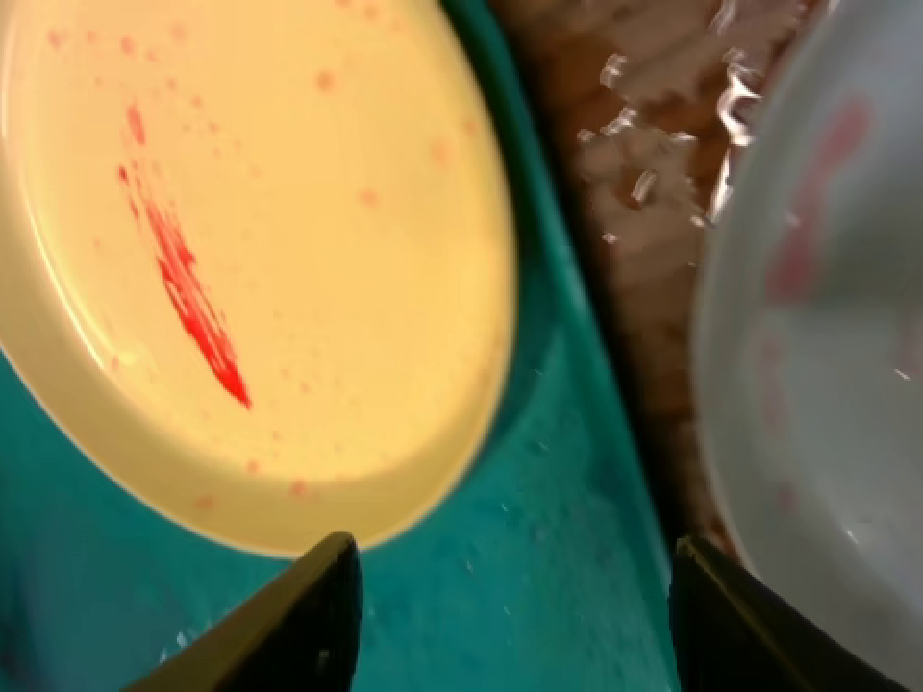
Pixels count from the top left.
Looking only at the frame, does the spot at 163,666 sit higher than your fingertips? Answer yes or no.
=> no
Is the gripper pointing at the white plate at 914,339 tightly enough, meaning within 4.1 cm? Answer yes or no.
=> no
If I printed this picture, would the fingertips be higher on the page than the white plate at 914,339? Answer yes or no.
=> no
